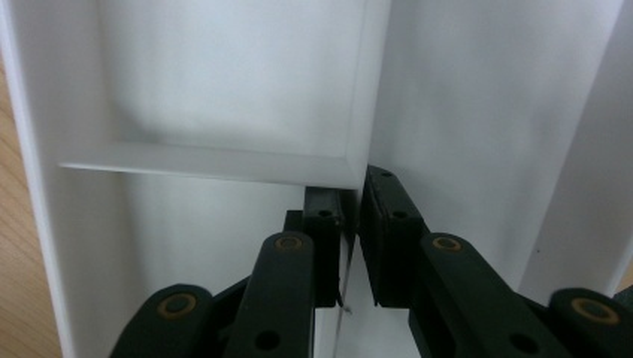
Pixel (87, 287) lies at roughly 3.4 in from the camera.
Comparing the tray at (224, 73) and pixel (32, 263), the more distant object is pixel (32, 263).
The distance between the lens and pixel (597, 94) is 4.2 in.
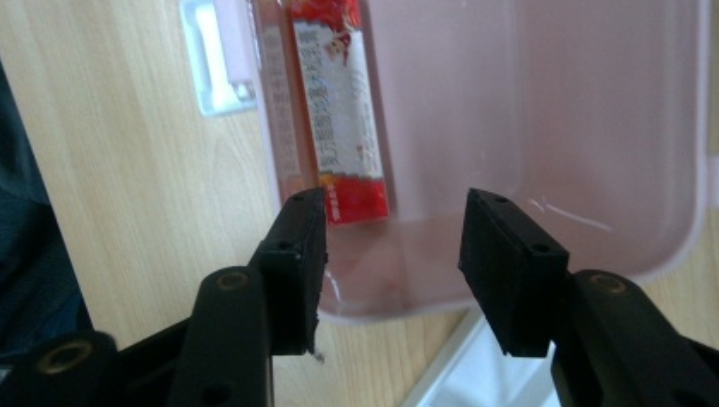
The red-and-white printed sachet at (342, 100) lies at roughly 9.4 in from the camera.
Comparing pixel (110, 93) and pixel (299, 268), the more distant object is pixel (110, 93).
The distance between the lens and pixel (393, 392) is 11.5 in.
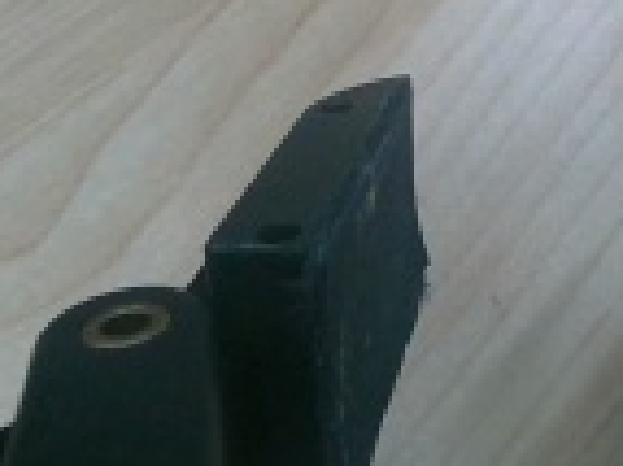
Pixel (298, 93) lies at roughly 5.9 in from the camera.
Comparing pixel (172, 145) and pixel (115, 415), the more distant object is pixel (172, 145).
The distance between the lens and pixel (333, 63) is 5.9 in.
